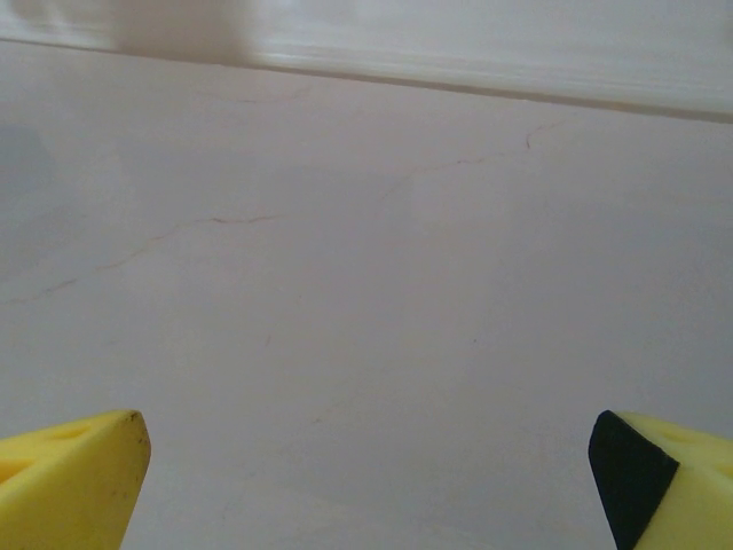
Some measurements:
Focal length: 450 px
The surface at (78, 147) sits 14.6 inches from the camera.
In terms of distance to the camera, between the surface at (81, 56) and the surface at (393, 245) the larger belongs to the surface at (81, 56).
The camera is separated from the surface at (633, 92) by 16.1 inches.
